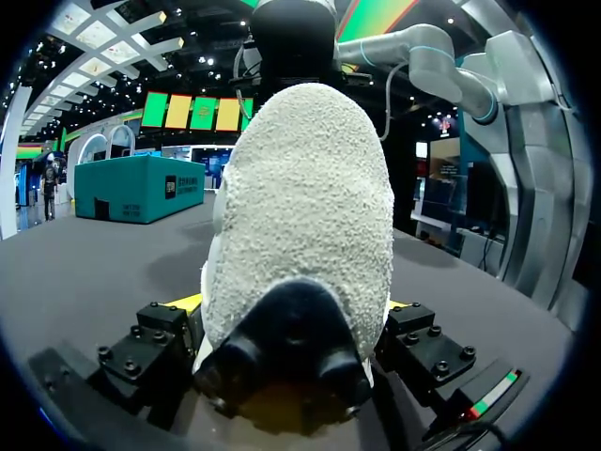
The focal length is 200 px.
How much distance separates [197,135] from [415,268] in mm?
6126

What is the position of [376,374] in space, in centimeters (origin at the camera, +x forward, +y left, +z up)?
(7.8, -4.4, -8.0)

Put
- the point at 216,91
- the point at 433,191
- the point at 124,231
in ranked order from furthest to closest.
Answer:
the point at 216,91, the point at 433,191, the point at 124,231

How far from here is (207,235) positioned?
1.028ft

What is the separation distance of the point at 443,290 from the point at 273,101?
0.799ft

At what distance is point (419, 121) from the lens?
392.5 centimetres

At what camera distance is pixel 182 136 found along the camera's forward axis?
15.598 ft

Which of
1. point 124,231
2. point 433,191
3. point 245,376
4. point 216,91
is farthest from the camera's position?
point 216,91

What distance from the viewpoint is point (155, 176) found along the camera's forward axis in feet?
1.089

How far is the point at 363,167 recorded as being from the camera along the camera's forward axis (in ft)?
0.202

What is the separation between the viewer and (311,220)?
0.057 m

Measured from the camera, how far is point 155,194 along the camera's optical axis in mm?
343

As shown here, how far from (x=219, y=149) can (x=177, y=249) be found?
5731mm

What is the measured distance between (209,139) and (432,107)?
6.061 metres

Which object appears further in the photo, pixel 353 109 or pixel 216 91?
pixel 216 91

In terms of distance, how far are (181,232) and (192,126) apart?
19.505ft

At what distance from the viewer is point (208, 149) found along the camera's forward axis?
5.060m

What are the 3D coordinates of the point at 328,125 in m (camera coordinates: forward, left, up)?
(0.061, -0.012, 0.034)

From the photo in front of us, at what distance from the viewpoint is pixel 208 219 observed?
42.9 cm

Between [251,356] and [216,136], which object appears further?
[216,136]

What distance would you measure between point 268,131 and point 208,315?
65 mm

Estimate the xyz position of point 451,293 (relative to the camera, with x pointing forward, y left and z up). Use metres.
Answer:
(0.165, -0.180, -0.079)

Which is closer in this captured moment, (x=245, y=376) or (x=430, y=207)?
(x=245, y=376)
